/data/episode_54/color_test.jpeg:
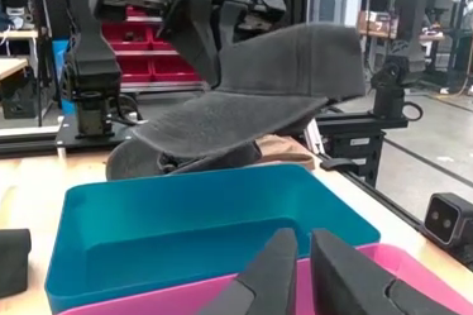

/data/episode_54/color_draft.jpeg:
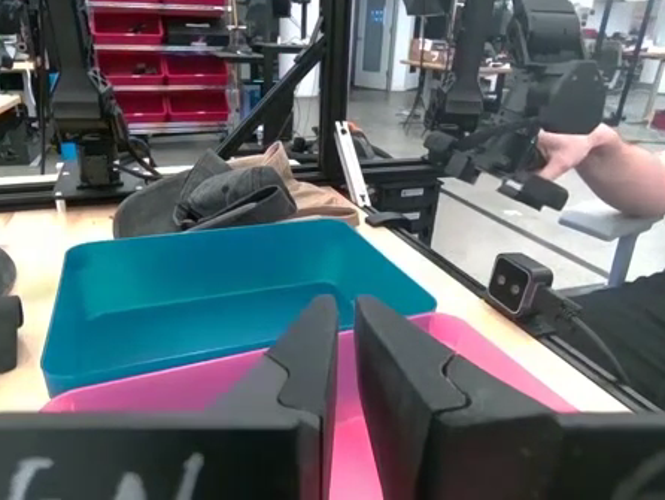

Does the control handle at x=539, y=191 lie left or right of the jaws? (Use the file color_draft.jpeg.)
Right.
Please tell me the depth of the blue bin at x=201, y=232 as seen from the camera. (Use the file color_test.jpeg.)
Approx. 483 mm.
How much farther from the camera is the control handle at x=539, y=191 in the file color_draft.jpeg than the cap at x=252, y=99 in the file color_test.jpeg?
135 mm.
